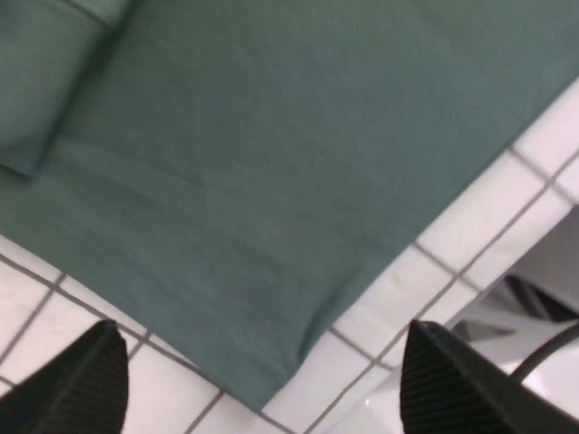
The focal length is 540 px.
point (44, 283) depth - 207 mm
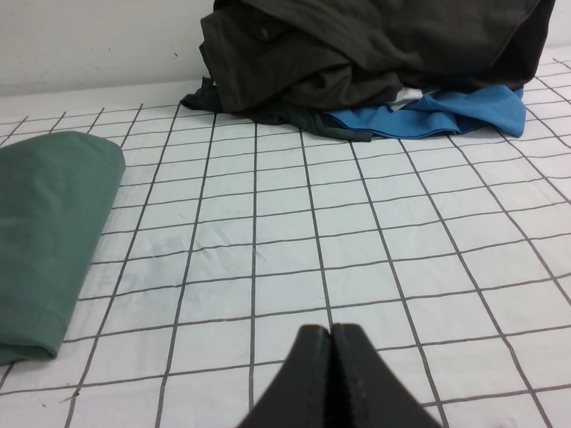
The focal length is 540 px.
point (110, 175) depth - 480 mm
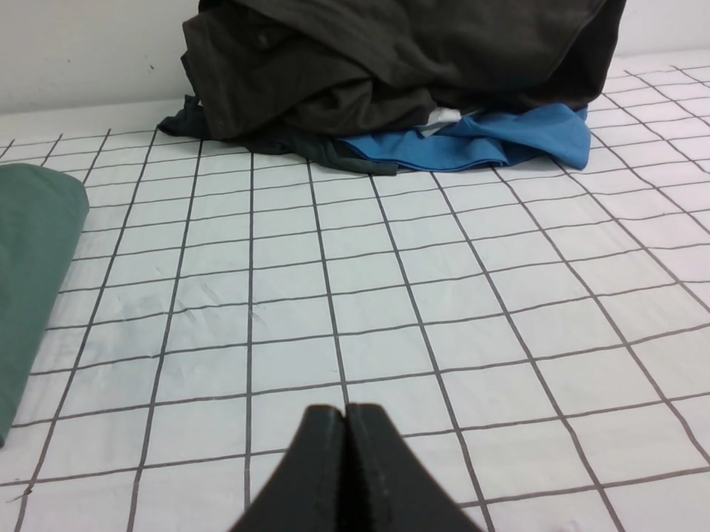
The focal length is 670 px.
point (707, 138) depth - 569 mm
